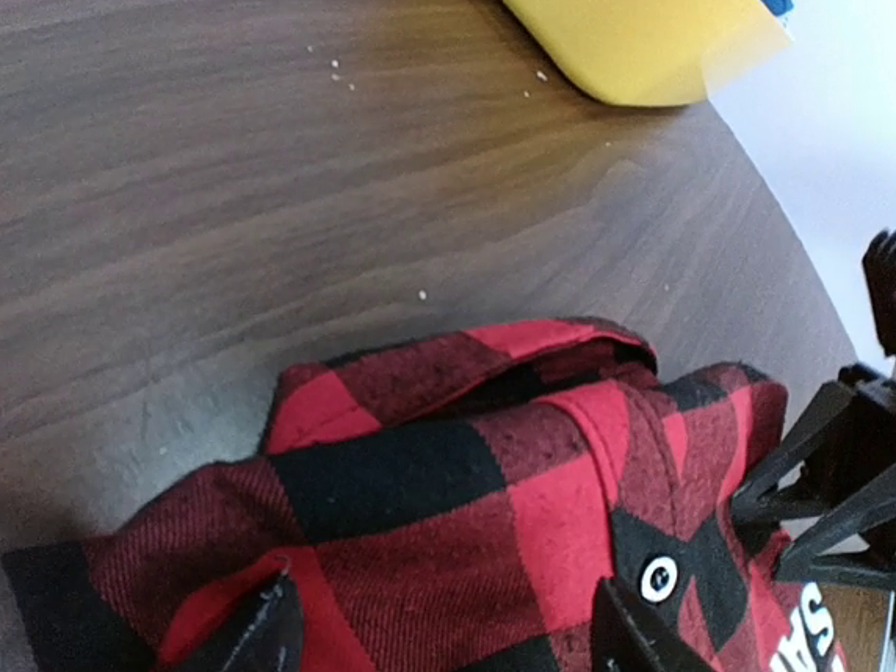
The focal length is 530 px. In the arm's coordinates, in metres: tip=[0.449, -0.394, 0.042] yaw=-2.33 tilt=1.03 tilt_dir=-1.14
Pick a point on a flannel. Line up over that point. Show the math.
Flannel: at (445, 487)
Going straight down, the gripper lands at: (444, 605)
Offset right in the picture ≈ -0.006 m
Offset up in the picture ≈ 0.022 m
Picture right, in the arm's axes = (cos(yaw), sin(yaw)) = (cos(-2.33), sin(-2.33)) = (-0.688, -0.725)
Picture up, in the arm's axes = (-sin(yaw), cos(yaw)) = (0.725, -0.688)
Move = offset right * picture right + offset up * picture up = -0.006 * (-0.688, -0.725) + 0.022 * (0.725, -0.688) = (0.020, -0.011) m
New position = tip + move = (0.449, -0.394) + (0.020, -0.011) = (0.469, -0.405) m
Length of the move = sqrt(0.020^2 + (-0.011)^2) = 0.023 m
Lined up to begin with (within 0.02 m)? 0.023 >= 0.02, so no
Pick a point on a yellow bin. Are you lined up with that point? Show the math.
Yellow bin: at (653, 33)
Going straight down, the gripper lands at: (444, 605)
Offset right in the picture ≈ 0.101 m
Offset up in the picture ≈ 0.244 m
Picture right, in the arm's axes = (cos(yaw), sin(yaw)) = (cos(-2.33), sin(-2.33)) = (-0.688, -0.725)
Picture up, in the arm's axes = (-sin(yaw), cos(yaw)) = (0.725, -0.688)
Move = offset right * picture right + offset up * picture up = 0.101 * (-0.688, -0.725) + 0.244 * (0.725, -0.688) = (0.107, -0.241) m
New position = tip + move = (0.449, -0.394) + (0.107, -0.241) = (0.556, -0.635) m
Length of the move = sqrt(0.107^2 + (-0.241)^2) = 0.264 m
Lined up (within 0.02 m)? 0.264 >= 0.02, so no
